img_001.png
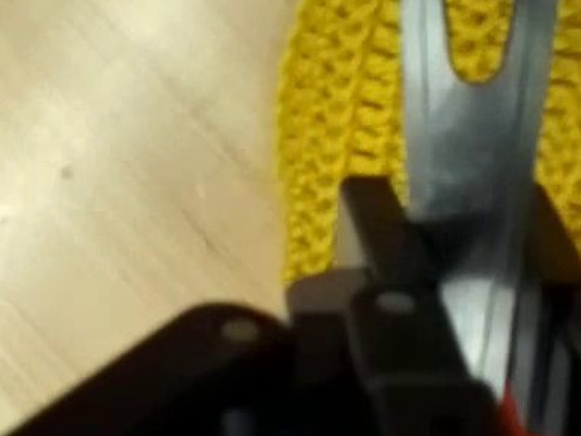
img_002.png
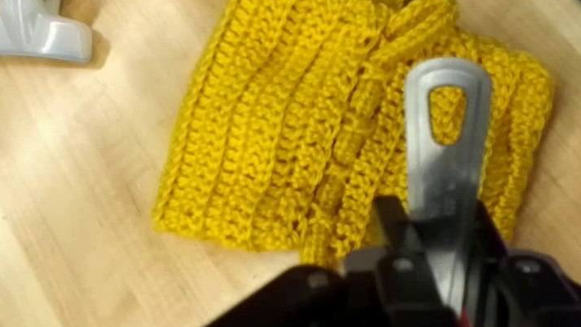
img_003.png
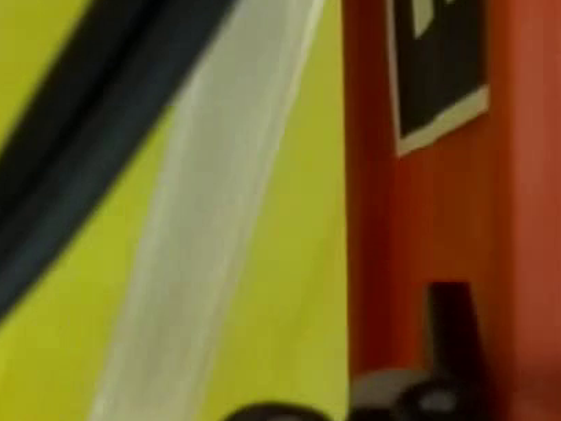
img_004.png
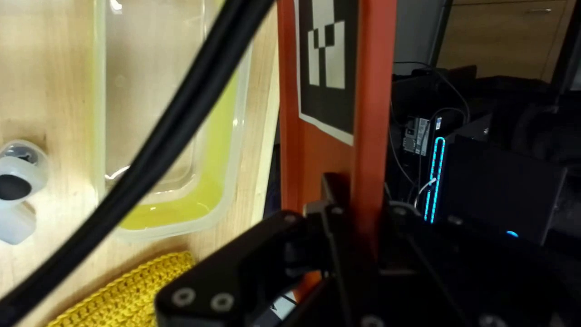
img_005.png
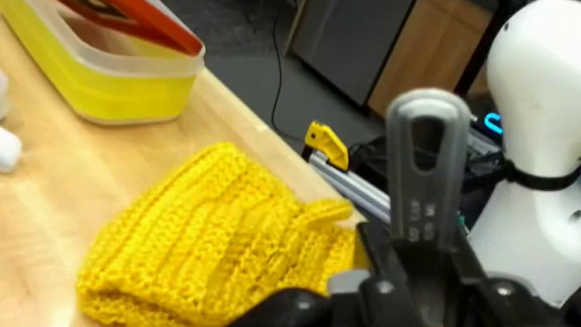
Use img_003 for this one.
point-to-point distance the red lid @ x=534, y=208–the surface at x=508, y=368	2.1 centimetres.
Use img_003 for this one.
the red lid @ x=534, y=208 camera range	12.9 centimetres.
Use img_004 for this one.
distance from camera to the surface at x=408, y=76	90.9 centimetres.
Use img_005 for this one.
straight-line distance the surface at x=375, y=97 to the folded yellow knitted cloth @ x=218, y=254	279.9 centimetres.
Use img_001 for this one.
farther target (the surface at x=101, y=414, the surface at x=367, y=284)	The surface at x=367, y=284.
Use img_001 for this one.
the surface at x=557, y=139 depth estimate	26.0 centimetres.
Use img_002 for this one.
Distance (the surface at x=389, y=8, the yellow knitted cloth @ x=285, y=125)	9.3 centimetres.
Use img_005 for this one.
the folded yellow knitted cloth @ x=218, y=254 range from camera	34.2 centimetres.
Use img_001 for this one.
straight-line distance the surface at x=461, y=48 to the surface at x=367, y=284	13.7 centimetres.
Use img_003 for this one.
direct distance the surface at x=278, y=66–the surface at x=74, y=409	5.5 centimetres.
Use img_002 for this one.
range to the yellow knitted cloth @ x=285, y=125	31.4 centimetres.
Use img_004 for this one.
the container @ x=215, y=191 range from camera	32.3 centimetres.
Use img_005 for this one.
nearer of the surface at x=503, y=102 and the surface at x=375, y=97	The surface at x=503, y=102.
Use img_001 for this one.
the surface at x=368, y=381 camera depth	10.8 centimetres.
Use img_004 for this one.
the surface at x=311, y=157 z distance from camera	19.7 centimetres.
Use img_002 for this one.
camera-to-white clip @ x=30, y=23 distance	39.6 centimetres.
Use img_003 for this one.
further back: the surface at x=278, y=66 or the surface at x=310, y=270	The surface at x=310, y=270.
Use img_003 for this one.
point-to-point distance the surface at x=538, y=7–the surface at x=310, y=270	10.9 centimetres.
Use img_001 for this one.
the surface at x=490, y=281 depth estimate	16.1 centimetres.
